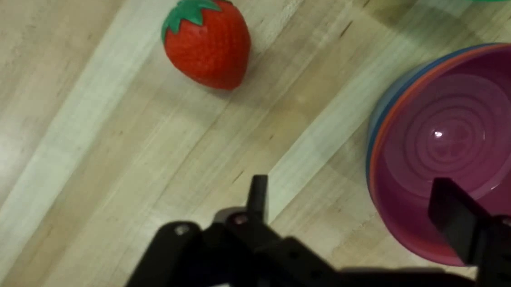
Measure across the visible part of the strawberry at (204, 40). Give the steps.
Real size ≈ 4.5 cm
Opposite edges: (161, 34), (250, 48)
Size in pixels = sqrt((250 - 161)^2 + (48 - 34)^2) = 90 px
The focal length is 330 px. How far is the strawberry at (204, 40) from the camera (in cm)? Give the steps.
Distance = focal length * real size / size in pixels = 330 * 4.5 / 90 = 16.5 cm
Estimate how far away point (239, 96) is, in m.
0.21
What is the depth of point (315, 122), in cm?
22.3
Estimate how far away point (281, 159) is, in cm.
23.2
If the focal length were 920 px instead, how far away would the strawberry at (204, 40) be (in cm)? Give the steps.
Distance = focal length * real size / size in pixels = 920 * 4.5 / 90 = 46.0 cm
